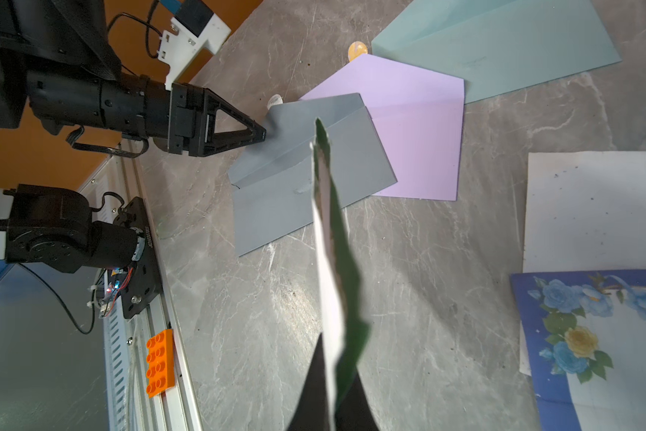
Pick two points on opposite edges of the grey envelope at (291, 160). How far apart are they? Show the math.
Actual size ≈ 12.8 cm
Endpoints: (269, 112), (310, 200)
Apparent size = √((310 − 269)² + (200 − 112)²) = 97 px
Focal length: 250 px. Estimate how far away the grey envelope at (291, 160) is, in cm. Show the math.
Distance = focal length × actual size / apparent size = 250 × 12.8 / 97 = 33.0 cm
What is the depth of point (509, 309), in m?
0.198
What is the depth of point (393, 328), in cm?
22.6
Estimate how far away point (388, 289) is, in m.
0.239
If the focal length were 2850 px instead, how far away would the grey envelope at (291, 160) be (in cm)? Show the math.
Distance = focal length × actual size / apparent size = 2850 × 12.8 / 97 = 376.1 cm
